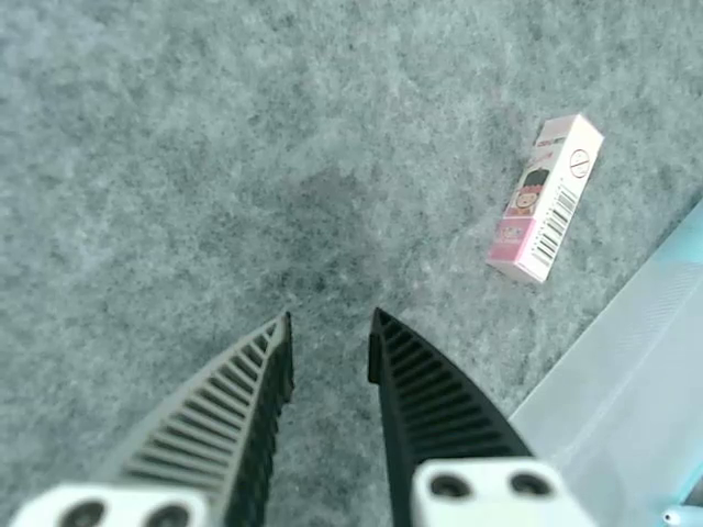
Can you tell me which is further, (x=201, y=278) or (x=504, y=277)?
(x=504, y=277)

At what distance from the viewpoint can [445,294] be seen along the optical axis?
0.642 ft

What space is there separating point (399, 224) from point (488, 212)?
0.04 metres

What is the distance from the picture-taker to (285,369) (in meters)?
0.13

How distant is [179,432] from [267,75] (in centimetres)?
11.6

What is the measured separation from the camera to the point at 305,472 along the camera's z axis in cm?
17.0

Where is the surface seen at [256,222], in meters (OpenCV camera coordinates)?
(-0.030, -0.014, 0.160)

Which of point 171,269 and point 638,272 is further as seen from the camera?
point 638,272

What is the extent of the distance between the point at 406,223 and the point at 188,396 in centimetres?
11.1

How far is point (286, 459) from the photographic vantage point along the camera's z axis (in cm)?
16.5

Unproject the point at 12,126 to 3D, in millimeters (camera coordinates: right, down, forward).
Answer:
(-88, -36, 130)

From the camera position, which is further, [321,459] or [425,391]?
[321,459]

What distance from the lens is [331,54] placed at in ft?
0.56

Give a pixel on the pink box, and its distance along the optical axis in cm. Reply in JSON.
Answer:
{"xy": [547, 199], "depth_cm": 19.9}

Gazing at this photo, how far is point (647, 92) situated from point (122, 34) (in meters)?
0.24

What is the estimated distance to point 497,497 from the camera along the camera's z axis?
74mm

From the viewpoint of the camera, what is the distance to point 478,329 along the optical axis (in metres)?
0.20

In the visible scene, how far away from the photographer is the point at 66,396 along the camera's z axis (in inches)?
5.29
